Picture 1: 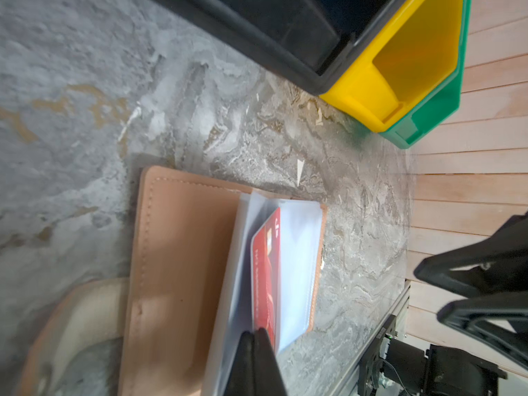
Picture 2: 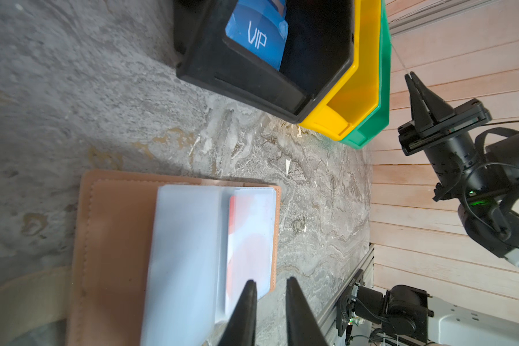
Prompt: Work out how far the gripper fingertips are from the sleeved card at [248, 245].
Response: roughly 7.3 cm

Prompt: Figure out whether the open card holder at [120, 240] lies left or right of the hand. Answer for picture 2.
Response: left

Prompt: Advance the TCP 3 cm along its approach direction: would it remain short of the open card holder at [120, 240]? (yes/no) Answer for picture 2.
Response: no

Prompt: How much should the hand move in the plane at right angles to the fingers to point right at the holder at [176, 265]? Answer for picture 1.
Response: left 3.4 cm and up 2.1 cm

